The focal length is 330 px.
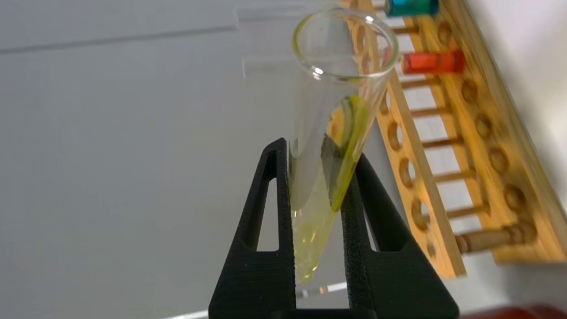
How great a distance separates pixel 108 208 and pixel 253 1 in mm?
389

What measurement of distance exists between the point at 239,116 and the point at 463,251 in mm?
339

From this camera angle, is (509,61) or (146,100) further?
(146,100)

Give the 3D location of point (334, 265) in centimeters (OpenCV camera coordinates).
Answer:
(6.3, 13.3, 40.9)

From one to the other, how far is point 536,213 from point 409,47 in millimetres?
214

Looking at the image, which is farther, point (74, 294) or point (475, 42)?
point (74, 294)

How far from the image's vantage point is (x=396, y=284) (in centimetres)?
7.2

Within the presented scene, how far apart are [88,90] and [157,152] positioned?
0.141m

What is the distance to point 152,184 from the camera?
0.429 metres

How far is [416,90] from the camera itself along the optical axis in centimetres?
36.2

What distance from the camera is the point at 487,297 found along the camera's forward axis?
297 mm

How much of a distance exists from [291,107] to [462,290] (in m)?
0.308

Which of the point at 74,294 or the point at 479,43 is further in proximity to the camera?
the point at 74,294

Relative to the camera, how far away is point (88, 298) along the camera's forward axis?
380 millimetres

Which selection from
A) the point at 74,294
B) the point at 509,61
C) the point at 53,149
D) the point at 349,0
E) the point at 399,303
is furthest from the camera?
the point at 53,149

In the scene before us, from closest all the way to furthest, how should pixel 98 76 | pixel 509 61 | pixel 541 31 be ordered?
pixel 541 31, pixel 509 61, pixel 98 76

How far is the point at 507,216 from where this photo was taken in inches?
9.45

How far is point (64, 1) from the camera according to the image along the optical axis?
0.504 meters

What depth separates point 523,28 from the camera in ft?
0.729

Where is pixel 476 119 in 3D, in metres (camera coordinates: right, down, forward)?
(0.152, -0.032, 0.257)

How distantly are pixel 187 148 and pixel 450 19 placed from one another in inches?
13.36

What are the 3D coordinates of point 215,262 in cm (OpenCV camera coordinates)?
(-8.4, 12.7, 40.2)

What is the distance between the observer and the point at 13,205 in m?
0.405
